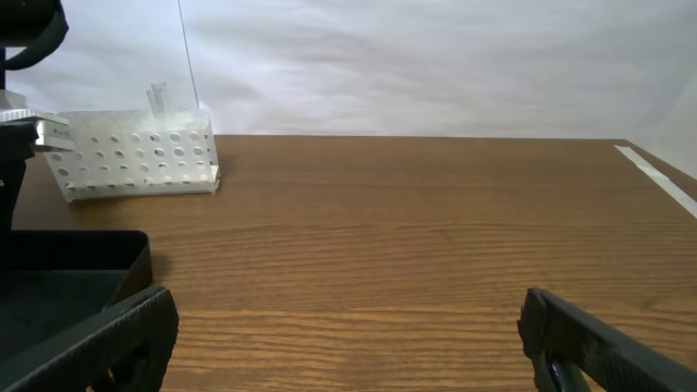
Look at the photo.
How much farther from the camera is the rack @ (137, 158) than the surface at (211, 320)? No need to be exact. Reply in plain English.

0.13 metres, approximately.

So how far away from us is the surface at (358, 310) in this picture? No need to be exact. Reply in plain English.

About 0.31 metres.

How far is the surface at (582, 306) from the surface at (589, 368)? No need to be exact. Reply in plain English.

Estimated: 0.30 metres.

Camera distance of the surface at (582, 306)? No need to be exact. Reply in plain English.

About 0.32 metres from the camera.

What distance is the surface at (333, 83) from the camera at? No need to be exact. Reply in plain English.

It's 0.58 metres away.

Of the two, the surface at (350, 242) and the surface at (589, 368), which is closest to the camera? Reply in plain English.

Going with the surface at (589, 368).

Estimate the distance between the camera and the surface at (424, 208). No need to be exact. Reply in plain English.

It's roughly 0.44 metres from the lens.

